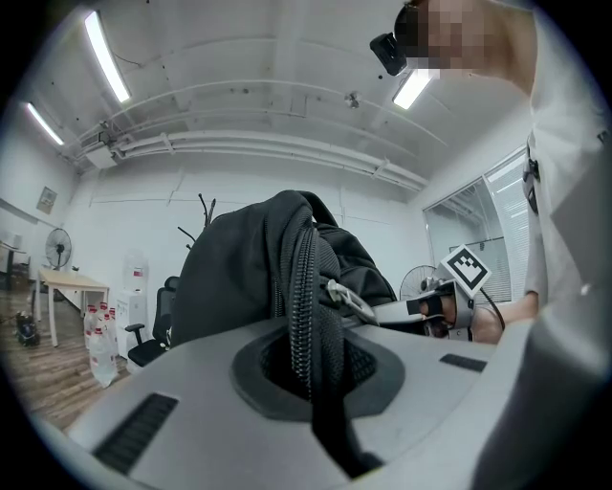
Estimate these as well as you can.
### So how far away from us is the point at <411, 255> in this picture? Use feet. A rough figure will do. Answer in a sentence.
Relative to the camera, the point at <411, 255> sits at a depth of 7 feet.

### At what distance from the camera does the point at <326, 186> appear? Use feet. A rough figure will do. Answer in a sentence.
The estimated depth of the point at <326, 186> from the camera is 7 feet.

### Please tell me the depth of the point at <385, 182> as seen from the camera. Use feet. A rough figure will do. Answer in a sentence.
In camera coordinates, the point at <385, 182> has a depth of 8 feet.

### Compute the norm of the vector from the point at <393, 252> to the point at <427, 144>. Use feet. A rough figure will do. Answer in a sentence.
Measured point to point, the point at <393, 252> and the point at <427, 144> are 7 feet apart.

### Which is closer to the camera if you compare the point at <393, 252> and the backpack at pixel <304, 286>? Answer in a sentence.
Between the point at <393, 252> and the backpack at pixel <304, 286>, the one closer to the camera is the backpack at pixel <304, 286>.

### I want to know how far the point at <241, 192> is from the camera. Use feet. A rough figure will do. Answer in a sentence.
The estimated depth of the point at <241, 192> from the camera is 6 feet.

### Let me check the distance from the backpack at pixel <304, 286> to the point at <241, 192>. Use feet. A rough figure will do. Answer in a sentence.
Measured point to point, the backpack at pixel <304, 286> and the point at <241, 192> are 7 feet apart.

